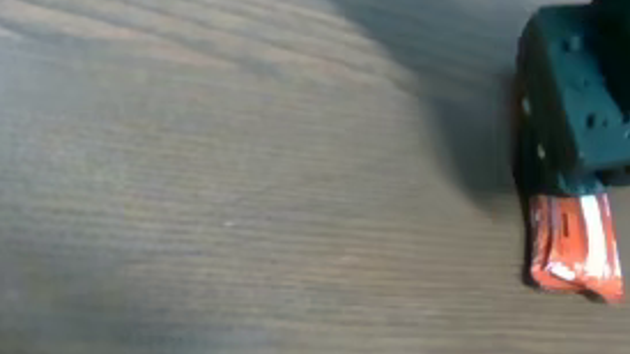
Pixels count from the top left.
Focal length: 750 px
**Hey, which is nearer the camera, the point at x=3, y=306 or the point at x=415, y=311?**
the point at x=3, y=306

**How far is the point at x=249, y=182 from me, looking through this camera? Answer in cm.**
30.8 centimetres

**Estimate how far from the lens the point at x=272, y=313 is. Answer in cm.**
27.5 centimetres

**From where this photo was taken, how far away is the point at x=185, y=270? Answer in cm.**
27.3 centimetres

**What depth would a depth sensor at the camera report for the point at x=185, y=219? Answer in cm.**
28.6 centimetres

**Give the depth of the point at x=44, y=90 relative to the camera. Answer in cm.**
30.0 centimetres

